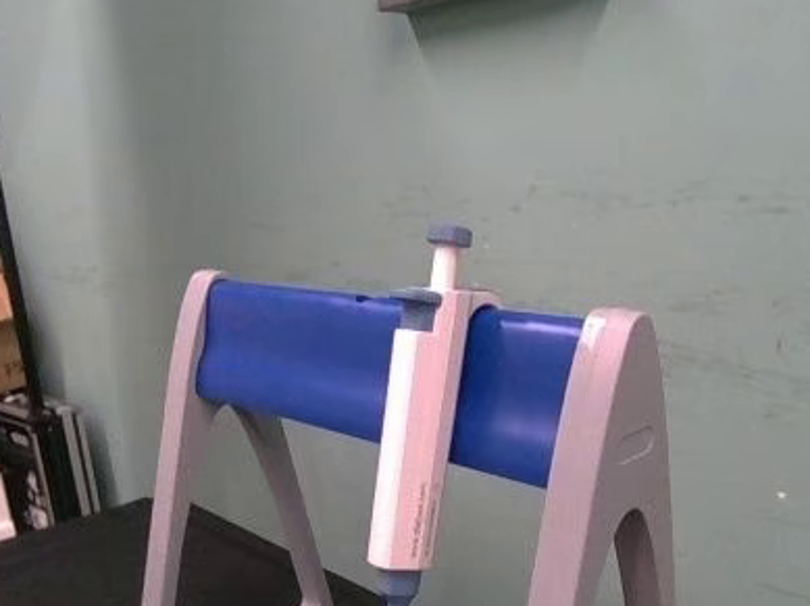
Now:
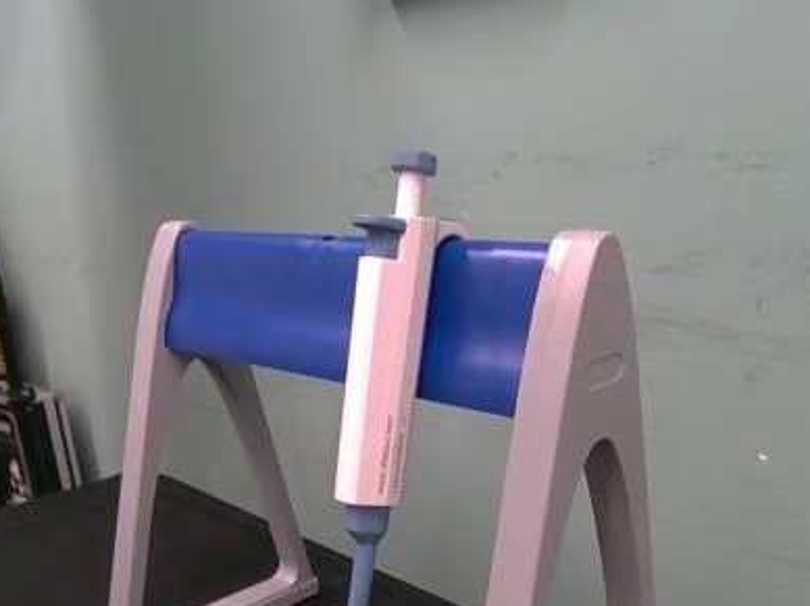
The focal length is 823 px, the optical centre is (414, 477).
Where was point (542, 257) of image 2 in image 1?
[576, 333]
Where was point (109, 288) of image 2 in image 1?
[128, 305]
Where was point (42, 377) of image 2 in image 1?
[60, 390]
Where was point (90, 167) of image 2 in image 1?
[111, 187]
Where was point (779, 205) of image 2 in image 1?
[801, 248]
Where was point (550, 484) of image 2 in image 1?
[582, 557]
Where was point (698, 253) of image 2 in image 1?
[719, 292]
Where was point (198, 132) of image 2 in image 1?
[220, 156]
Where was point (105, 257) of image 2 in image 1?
[124, 275]
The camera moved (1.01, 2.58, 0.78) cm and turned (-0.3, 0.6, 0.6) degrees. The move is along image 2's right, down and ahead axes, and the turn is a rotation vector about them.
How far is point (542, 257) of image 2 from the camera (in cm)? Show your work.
Same point in image 1: (576, 333)
Lens distortion: small
Without the rotation = (576, 333) rotated by (0.3, -0.6, -0.6) degrees = (566, 327)
Parallax in y = 327 - 257 = 70 px
Pixels from centre = 327 - 477 = -150 px
Depth = (focal length × move down - pixels from centre × move ahead) / parallax = (823 × 2.58 - (-150) × 0.78) / 70 = (2123.34 - (-117)) / 70 = 2240.34 / 70 = 32.0 cm
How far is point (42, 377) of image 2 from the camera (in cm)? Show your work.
Same point in image 1: (60, 390)
Lens distortion: small
Without the rotation = (60, 390) rotated by (0.3, -0.6, -0.6) degrees = (49, 389)
Parallax in y = 389 - 377 = 12 px
Pixels from centre = 389 - 477 = -88 px
Depth = (focal length × move down - pixels from centre × move ahead) / parallax = (823 × 2.58 - (-88) × 0.78) / 12 = (2123.34 - (-68.64)) / 12 = 2191.98 / 12 = 182.7 cm
